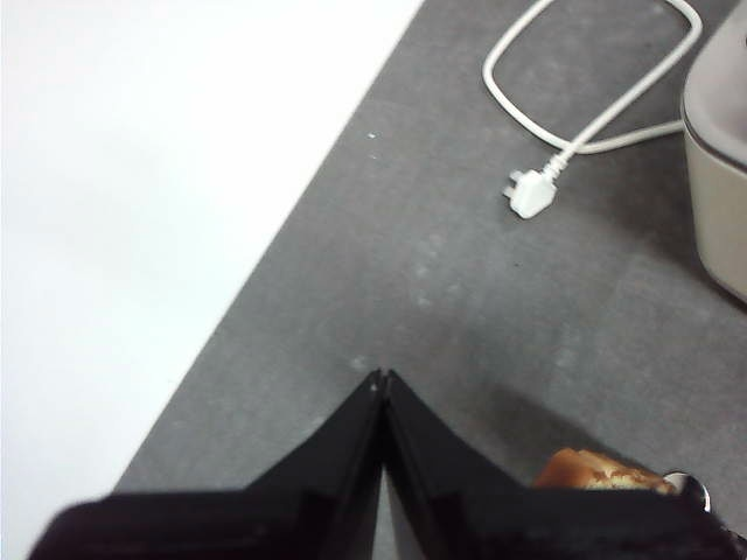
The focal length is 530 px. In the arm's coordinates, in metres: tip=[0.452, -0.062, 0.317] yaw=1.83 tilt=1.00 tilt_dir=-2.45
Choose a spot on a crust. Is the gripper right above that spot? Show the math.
Crust: at (600, 471)
Going straight down, the gripper lands at: (644, 514)
Offset right in the picture ≈ 0.004 m
Offset up in the picture ≈ 0.009 m
Picture right, in the arm's axes = (cos(yaw), sin(yaw)) = (cos(1.83), sin(1.83)) = (-0.256, 0.967)
Picture up, in the arm's axes = (-sin(yaw), cos(yaw)) = (-0.967, -0.256)
Move = offset right * picture right + offset up * picture up = 0.004 * (-0.256, 0.967) + 0.009 * (-0.967, -0.256) = (-0.010, 0.002) m
New position = tip + move = (0.452, -0.062) + (-0.010, 0.002) = (0.442, -0.060) m
Distance to move = sqrt((-0.010)^2 + 0.002^2) = 0.010 m
Lined up (within 0.02 m)? 0.010 < 0.02, so yes
